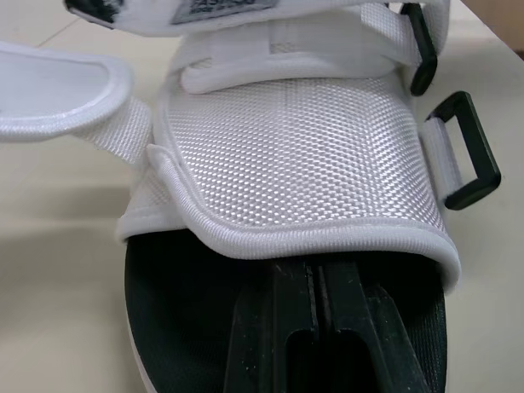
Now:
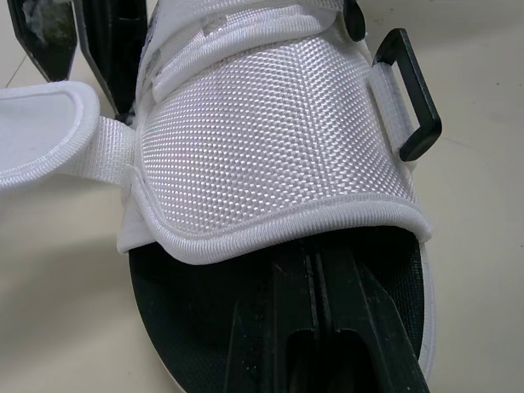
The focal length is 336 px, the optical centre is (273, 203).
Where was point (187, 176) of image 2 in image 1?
[234, 170]
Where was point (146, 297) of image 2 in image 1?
[138, 295]
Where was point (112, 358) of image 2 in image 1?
[70, 362]
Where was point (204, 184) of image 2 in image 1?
[252, 179]
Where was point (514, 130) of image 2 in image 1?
[517, 218]
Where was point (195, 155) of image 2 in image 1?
[245, 152]
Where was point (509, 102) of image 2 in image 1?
[514, 194]
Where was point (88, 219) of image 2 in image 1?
[81, 209]
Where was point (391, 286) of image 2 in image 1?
[411, 329]
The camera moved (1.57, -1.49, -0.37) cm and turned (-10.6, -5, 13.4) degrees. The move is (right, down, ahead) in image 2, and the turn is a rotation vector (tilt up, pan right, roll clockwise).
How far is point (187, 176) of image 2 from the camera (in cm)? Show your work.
In image 1: (234, 170)
Lens distortion: small
With the camera's turn undone = (234, 170) rotated by (10.6, 5, -13.4) degrees = (248, 113)
Shift in y = 113 - 176 = -63 px
Pixels from centre = 113 - 203 = -90 px
Depth = (focal length * move down - pixels from centre * move ahead) / shift = (336 * (-1.49) - (-90) * (-0.37)) / (-63) = (-500.64 - 33.3) / (-63) = -533.94 / (-63) = 8.5 cm
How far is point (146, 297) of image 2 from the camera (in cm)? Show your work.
In image 1: (138, 295)
Lens distortion: small
With the camera's turn undone = (138, 295) rotated by (10.6, 5, -13.4) degrees = (191, 253)
Shift in x = 191 - 146 = 45 px
Pixels from centre = 191 - 273 = -82 px
Depth = (focal length * move right - pixels from centre * move ahead) / shift = (336 * 1.57 - (-82) * (-0.37)) / 45 = (527.52 - 30.34) / 45 = 497.18 / 45 = 11.0 cm
